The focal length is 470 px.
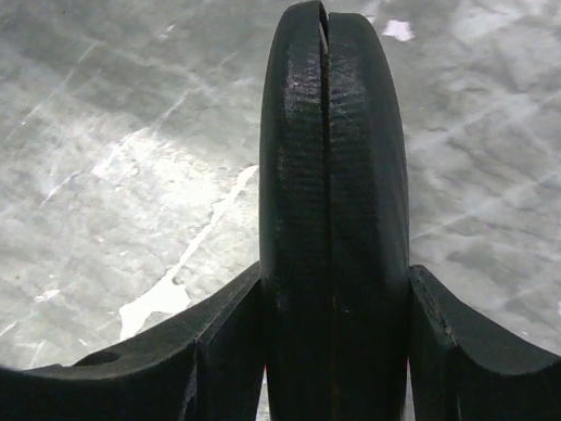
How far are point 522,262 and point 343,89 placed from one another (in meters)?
0.10

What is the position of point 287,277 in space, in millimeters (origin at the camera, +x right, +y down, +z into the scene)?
(2, 15, 110)

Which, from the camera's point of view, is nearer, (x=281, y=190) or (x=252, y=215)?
(x=281, y=190)

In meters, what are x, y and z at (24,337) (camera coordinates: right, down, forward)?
(-0.099, 0.050, 0.203)

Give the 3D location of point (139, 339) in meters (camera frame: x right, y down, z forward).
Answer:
(-0.025, 0.024, 0.092)

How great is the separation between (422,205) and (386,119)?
0.182 ft

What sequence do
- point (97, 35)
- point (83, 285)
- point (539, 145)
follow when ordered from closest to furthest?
1. point (539, 145)
2. point (97, 35)
3. point (83, 285)

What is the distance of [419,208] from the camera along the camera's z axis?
156mm

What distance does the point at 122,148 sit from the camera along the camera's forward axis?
17.4 centimetres

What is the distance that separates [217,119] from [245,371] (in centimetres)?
8.7

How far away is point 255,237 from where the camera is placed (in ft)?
0.56

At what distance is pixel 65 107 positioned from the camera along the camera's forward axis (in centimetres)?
17.5

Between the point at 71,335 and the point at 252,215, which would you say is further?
the point at 71,335

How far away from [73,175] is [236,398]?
114mm

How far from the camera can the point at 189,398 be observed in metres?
0.08

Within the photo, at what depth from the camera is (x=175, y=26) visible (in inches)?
6.31

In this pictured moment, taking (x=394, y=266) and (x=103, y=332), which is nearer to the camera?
(x=394, y=266)

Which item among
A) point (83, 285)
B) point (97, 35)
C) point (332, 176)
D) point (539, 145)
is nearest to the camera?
point (332, 176)

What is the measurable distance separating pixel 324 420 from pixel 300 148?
6.4 cm

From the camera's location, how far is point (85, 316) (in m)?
0.20

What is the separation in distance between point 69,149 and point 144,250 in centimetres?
4.3

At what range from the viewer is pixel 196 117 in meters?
0.17

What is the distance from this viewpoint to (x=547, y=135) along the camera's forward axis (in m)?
0.14
